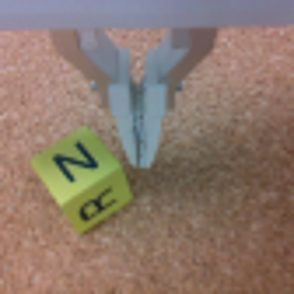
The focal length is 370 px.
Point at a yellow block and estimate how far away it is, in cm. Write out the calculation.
Location: (85, 180)
Edge pixels: (59, 140), (110, 216)
Size in the image = sqrt((110 - 59)^2 + (216 - 140)^2) = 92 px
Actual size: about 4.7 cm
Depth = focal length * actual size / size in the image = 370 * 4.7 / 92 = 18.9 cm
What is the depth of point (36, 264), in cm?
18.9
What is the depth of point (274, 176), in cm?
19.8
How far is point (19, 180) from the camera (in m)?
0.220
